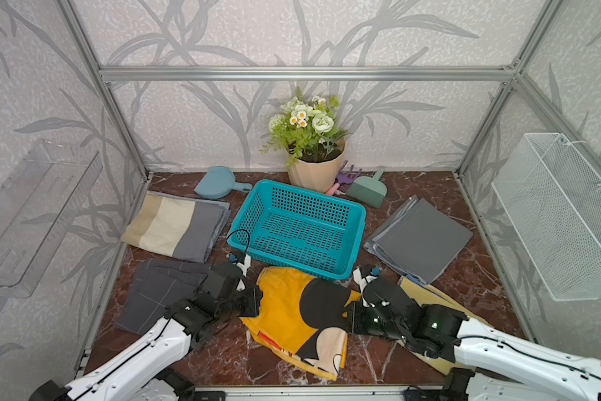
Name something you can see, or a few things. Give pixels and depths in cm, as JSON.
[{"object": "plain grey folded pillowcase", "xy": [416, 230], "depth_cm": 108.6}, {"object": "green toy scoop", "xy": [370, 190], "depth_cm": 117.1}, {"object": "beige grey striped pillowcase", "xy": [177, 226], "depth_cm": 106.3}]
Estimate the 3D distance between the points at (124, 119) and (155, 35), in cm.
30.9
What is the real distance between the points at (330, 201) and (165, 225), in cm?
52.3
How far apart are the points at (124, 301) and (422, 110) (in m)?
1.065
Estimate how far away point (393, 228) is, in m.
1.058
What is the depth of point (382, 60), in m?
0.964
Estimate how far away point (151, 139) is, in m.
1.164
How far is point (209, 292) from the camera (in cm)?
63.7
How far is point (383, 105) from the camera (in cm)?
107.8
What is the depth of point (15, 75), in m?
0.699
